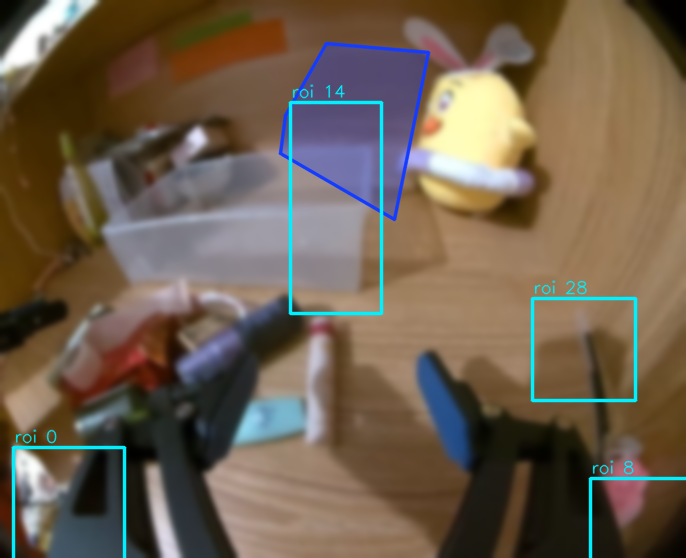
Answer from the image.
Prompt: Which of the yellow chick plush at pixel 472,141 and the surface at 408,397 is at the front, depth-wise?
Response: The surface at 408,397

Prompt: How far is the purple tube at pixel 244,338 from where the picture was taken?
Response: ~6.1 inches

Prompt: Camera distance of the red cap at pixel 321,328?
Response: ~6.8 inches

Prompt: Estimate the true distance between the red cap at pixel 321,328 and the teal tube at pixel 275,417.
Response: ~2.6 inches

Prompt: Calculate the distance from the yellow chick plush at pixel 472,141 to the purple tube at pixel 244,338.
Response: ~10.3 inches

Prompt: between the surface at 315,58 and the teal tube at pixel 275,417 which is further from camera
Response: The surface at 315,58

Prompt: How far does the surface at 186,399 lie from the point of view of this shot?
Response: ~4.8 inches

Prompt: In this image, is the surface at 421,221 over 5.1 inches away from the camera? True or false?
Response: True

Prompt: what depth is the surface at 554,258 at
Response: ~8.8 inches

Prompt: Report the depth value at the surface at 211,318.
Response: ~7.2 inches

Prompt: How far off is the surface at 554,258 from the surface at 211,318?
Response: ~13.0 inches

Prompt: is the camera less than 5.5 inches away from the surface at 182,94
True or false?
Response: False

